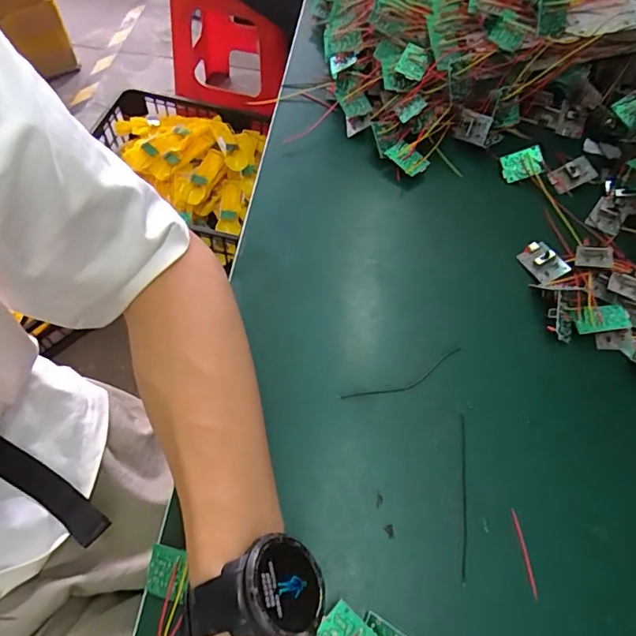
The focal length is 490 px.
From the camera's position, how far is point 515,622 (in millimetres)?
278

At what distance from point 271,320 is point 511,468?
198mm

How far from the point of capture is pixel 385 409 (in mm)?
338

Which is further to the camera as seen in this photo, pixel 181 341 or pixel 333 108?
pixel 333 108

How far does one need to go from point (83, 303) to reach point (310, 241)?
0.193 metres

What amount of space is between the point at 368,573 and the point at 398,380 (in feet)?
0.414

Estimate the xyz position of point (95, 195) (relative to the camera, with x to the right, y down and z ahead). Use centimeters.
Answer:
(-12.1, -6.7, 26.4)

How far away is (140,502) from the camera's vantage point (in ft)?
1.343

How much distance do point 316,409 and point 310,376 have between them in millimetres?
25

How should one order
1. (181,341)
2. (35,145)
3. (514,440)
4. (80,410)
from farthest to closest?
(80,410), (514,440), (181,341), (35,145)

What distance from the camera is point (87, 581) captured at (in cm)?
36.5

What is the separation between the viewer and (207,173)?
1.154 m

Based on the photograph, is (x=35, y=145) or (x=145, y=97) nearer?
(x=35, y=145)

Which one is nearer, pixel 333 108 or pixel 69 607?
pixel 69 607

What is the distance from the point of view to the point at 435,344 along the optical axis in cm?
36.3

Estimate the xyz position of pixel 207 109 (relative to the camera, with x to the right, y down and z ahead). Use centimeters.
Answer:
(-28.4, -53.5, 124.6)

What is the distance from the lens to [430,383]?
1.142ft

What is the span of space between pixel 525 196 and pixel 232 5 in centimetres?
110.3

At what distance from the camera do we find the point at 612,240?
433mm

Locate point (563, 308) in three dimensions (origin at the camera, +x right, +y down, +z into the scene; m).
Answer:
(0.186, -0.008, 0.369)

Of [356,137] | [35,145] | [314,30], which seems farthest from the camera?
[314,30]

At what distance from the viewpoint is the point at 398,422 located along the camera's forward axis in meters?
0.334

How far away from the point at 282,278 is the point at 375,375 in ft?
0.360
